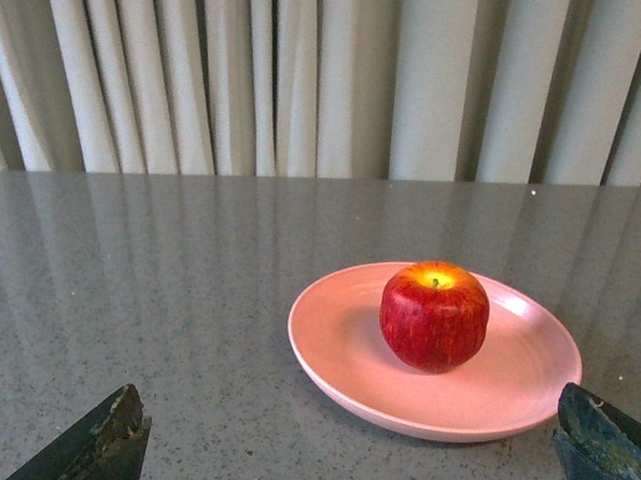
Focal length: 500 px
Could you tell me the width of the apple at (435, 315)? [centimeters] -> 7 cm
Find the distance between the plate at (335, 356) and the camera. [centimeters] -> 35 cm
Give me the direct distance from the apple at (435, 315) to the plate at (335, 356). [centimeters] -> 8 cm
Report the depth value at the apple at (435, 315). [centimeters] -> 30 cm
